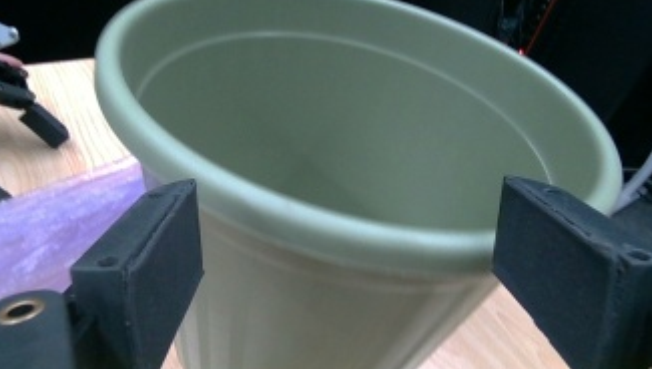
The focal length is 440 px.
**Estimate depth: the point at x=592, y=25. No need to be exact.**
Roughly 63 inches.

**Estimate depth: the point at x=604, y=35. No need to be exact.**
Roughly 61 inches.

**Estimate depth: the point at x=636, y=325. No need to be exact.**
Roughly 3 inches.

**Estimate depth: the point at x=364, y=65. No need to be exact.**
Roughly 11 inches.

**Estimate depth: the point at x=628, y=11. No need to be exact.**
Roughly 57 inches.

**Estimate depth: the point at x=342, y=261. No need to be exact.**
Roughly 5 inches.

